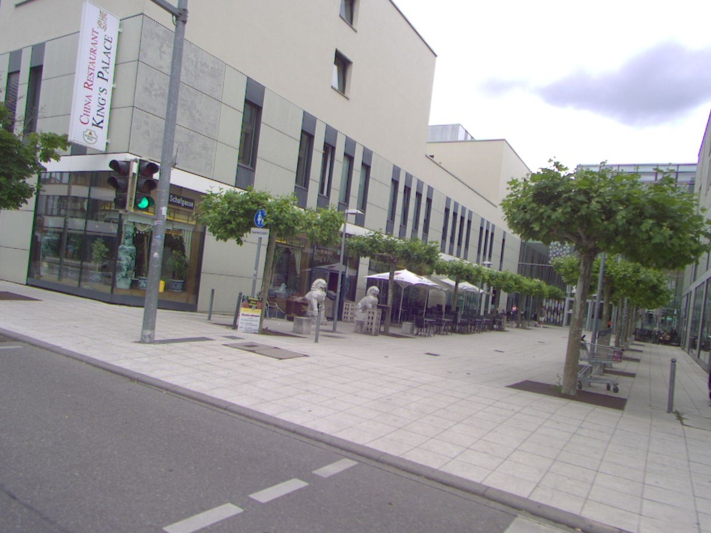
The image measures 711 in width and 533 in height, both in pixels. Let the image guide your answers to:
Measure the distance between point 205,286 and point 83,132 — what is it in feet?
17.9

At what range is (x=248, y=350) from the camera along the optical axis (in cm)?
921

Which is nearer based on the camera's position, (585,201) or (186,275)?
(585,201)

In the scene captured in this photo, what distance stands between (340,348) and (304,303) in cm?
752

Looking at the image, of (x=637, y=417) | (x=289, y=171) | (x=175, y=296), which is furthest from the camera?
(x=289, y=171)

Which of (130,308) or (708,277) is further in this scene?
(708,277)

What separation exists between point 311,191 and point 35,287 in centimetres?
1031

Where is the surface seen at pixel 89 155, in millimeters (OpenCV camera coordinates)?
(-7780, -3112, 14964)

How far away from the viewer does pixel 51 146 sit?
14053mm

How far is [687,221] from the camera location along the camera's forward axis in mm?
7899

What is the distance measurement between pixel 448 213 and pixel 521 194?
24962mm

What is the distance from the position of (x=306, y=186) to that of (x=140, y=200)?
12669 millimetres

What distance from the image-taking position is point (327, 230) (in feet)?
43.5

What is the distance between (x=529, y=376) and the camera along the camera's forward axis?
1140 cm

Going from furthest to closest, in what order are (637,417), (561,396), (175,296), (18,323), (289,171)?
1. (289,171)
2. (175,296)
3. (18,323)
4. (561,396)
5. (637,417)

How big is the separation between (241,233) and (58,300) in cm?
532

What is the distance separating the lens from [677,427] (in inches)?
274

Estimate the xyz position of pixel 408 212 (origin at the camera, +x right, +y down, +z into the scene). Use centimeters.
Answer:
(312, -300, 2880)

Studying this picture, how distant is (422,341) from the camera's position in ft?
61.4

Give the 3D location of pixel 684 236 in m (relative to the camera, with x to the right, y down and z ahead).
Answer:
(5.34, -0.47, 7.83)

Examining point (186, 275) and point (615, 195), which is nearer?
point (615, 195)

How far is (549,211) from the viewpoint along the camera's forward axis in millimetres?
8281

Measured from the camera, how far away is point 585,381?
10336 mm
